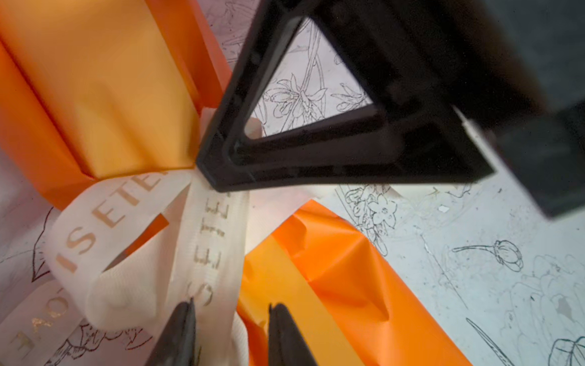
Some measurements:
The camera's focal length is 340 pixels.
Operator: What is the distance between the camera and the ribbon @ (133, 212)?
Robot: ~103 mm
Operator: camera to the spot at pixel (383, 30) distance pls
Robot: ~67 mm
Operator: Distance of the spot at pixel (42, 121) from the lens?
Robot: ~113 mm
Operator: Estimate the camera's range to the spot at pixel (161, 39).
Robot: ~110 mm
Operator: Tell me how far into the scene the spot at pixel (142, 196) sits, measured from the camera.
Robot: ~109 mm
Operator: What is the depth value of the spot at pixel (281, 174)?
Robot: ~106 mm
